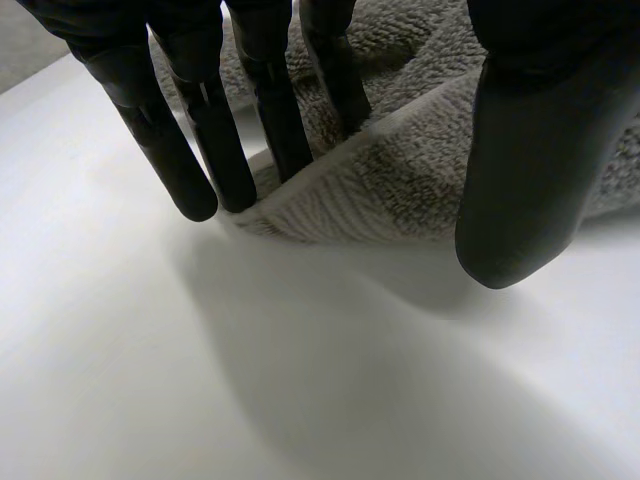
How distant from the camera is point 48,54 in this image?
1.828 ft

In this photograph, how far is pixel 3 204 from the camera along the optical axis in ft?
0.874

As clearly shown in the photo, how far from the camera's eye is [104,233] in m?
0.216

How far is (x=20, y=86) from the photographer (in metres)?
0.538
